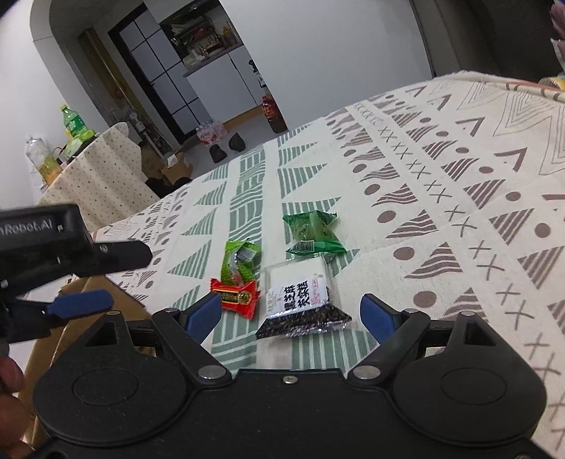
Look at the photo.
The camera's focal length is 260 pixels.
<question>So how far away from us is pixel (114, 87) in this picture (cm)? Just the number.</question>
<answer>227.9</answer>
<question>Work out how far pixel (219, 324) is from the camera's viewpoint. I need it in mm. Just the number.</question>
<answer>233</answer>
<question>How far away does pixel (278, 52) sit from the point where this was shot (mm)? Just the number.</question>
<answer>1077</answer>
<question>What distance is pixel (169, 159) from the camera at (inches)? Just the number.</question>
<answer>77.4</answer>
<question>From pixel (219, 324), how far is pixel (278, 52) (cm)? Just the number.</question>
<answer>129.0</answer>
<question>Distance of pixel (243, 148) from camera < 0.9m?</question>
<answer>no</answer>
